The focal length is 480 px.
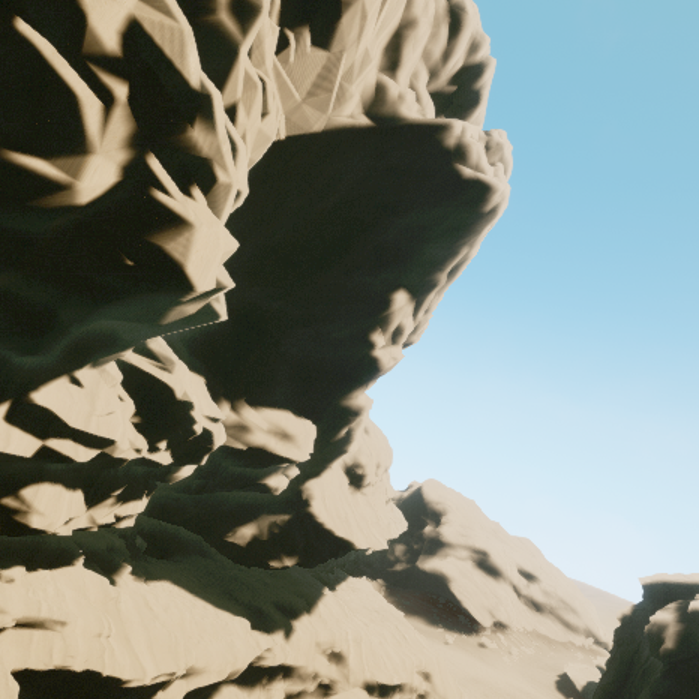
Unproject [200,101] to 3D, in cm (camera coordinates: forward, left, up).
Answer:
(906, 271, 463)

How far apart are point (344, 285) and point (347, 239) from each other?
2909 mm

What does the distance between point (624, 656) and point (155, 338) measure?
39271mm

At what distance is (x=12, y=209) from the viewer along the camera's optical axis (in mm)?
8217

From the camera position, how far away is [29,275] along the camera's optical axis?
8916 mm

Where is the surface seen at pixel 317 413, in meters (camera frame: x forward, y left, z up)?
(31.45, 1.88, -4.01)

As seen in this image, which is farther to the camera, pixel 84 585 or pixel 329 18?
pixel 84 585

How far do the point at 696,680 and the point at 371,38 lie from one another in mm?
37271

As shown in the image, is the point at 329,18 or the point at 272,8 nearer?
the point at 272,8

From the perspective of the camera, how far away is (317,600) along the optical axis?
3514 cm

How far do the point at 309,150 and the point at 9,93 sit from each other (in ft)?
49.4

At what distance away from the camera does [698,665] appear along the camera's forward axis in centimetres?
2595

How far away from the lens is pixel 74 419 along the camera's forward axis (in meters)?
13.2

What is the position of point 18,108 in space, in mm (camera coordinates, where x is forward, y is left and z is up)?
(7568, 4867, 3614)

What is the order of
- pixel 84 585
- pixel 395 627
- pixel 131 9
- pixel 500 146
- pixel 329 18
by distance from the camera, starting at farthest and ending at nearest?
pixel 395 627 → pixel 500 146 → pixel 84 585 → pixel 329 18 → pixel 131 9

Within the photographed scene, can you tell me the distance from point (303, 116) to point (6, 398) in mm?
14359

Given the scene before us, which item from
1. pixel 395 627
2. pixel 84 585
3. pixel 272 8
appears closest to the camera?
pixel 272 8

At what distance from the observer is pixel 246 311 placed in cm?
2675

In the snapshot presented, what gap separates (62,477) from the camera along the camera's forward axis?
1522 centimetres

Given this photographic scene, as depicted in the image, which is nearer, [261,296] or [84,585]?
[84,585]

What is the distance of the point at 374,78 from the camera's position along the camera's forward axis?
21.7 meters

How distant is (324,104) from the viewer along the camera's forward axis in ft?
64.9

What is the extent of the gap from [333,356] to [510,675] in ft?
180
